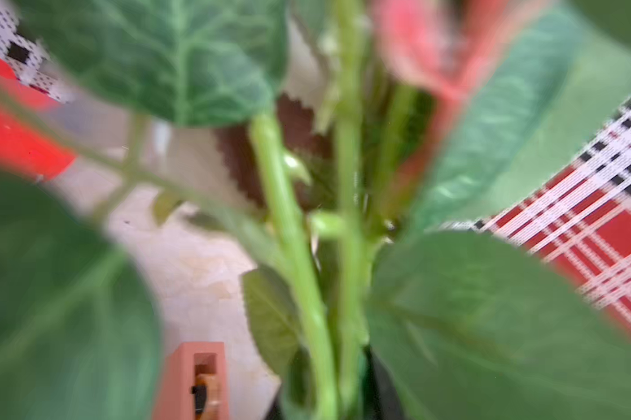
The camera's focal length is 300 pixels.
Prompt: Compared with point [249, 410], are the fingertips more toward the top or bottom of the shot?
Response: top

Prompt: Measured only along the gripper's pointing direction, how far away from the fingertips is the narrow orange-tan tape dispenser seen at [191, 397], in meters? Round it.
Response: 0.09 m

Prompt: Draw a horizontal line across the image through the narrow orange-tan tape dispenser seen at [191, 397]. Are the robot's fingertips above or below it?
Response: above

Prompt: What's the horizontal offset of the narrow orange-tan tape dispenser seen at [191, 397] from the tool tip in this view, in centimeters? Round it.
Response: 13 cm to the left

